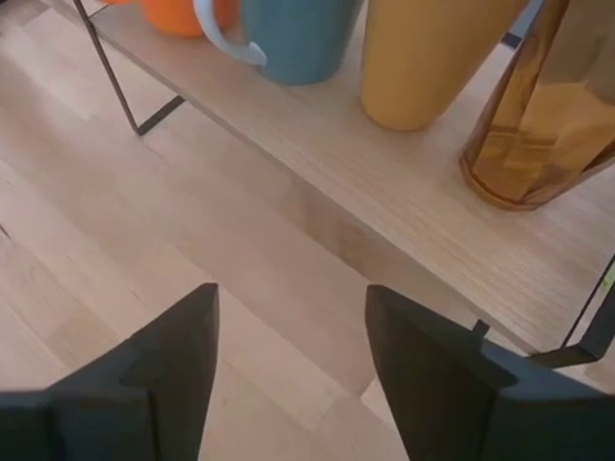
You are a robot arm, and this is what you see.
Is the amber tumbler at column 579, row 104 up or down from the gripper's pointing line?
Shift up.
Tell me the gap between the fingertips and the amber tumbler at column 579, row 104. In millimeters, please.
Looks like 165 millimeters.
